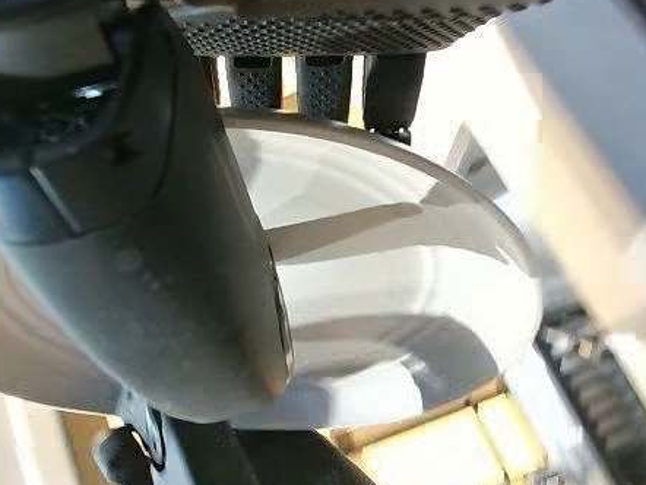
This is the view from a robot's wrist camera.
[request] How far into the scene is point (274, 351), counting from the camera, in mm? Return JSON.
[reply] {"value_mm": 88}
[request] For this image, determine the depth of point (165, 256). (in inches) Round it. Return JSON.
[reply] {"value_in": 2}
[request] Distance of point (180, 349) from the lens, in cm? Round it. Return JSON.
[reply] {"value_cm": 7}
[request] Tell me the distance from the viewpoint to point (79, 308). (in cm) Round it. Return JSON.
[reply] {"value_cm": 6}
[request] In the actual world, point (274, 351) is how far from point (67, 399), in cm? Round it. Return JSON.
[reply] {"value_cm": 14}
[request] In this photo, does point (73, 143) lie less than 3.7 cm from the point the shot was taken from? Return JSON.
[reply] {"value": false}
